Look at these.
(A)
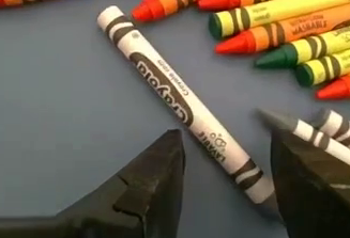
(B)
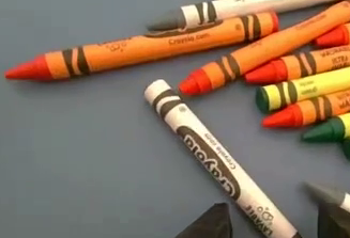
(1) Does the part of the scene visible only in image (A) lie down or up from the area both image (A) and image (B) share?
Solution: down
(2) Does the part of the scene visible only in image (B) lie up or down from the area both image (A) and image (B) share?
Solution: up
